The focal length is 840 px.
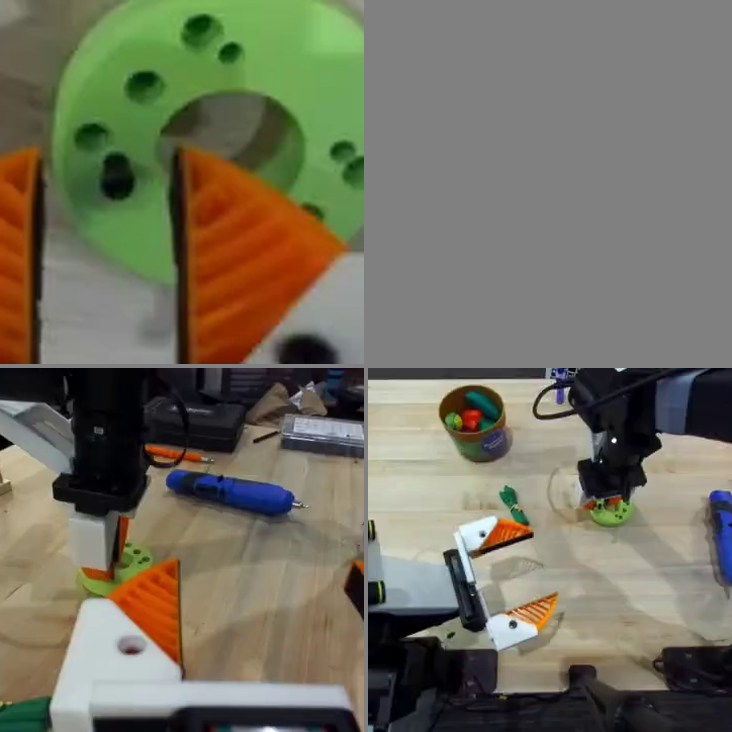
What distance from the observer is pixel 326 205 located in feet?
0.75

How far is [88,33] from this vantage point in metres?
0.21

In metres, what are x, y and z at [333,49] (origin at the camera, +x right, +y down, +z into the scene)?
(0.035, -0.032, 0.202)

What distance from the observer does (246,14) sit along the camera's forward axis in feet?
0.64

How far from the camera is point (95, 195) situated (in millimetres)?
219

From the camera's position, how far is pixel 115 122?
8.12 inches

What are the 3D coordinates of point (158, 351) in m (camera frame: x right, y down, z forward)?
(-0.008, 0.055, 0.274)

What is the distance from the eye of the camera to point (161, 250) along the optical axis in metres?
0.23

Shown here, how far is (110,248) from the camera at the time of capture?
9.03 inches

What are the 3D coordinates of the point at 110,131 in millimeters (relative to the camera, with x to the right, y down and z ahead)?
(-18, -13, 209)

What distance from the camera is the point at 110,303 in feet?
0.86

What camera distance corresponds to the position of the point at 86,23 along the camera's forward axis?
21.3 centimetres
